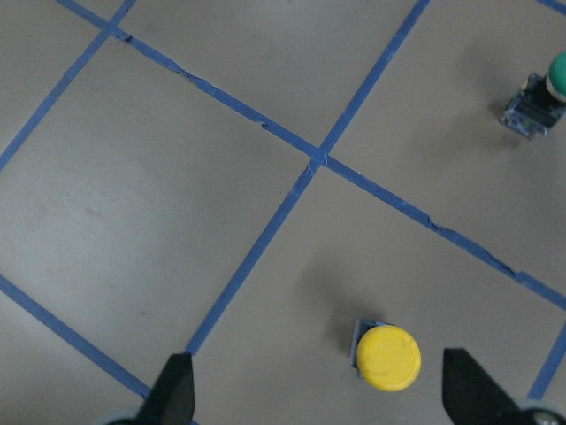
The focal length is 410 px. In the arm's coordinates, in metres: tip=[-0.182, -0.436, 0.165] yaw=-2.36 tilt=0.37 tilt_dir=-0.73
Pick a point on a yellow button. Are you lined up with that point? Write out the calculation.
Yellow button: at (387, 351)
Spot straight below the gripper: (308, 342)
Error right in the image ≈ 0.048 m
Error up in the image ≈ -0.003 m
Image right, in the arm's axes = (cos(yaw), sin(yaw)) = (cos(-2.36), sin(-2.36)) = (-0.710, -0.704)
Image up, in the arm's axes = (-sin(yaw), cos(yaw)) = (0.704, -0.710)
Move = error right × image right + error up × image up = 0.048 × (-0.710, -0.704) + (-0.003) × (0.704, -0.710) = (-0.036, -0.032) m
New position = tip + move = (-0.182, -0.436) + (-0.036, -0.032) = (-0.218, -0.468) m
Distance to move = √((-0.036)² + (-0.032)²) = 0.048 m
Lined up (within 0.02 m)? 0.048 ≥ 0.02, so no
